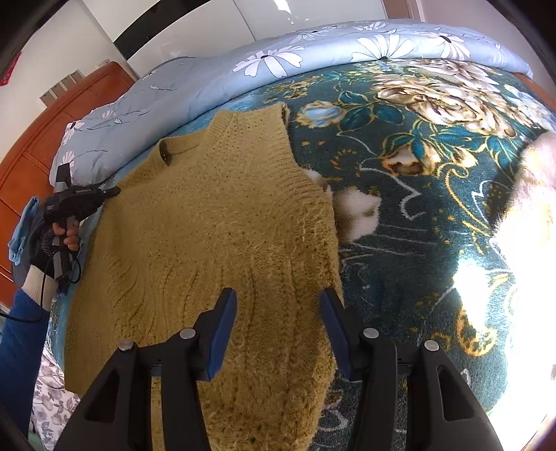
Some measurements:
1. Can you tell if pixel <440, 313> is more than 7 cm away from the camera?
Yes
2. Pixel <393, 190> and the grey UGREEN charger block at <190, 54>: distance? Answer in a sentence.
I can't answer that: there isn't a grey UGREEN charger block in the photo.
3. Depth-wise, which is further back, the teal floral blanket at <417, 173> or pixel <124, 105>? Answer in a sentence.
Of the teal floral blanket at <417, 173> and pixel <124, 105>, the one sitting further away is pixel <124, 105>.
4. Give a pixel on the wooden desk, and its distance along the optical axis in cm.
I can't see the wooden desk here.
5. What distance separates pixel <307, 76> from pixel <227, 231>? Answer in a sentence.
Between pixel <307, 76> and pixel <227, 231>, the distance is 37.6 cm.
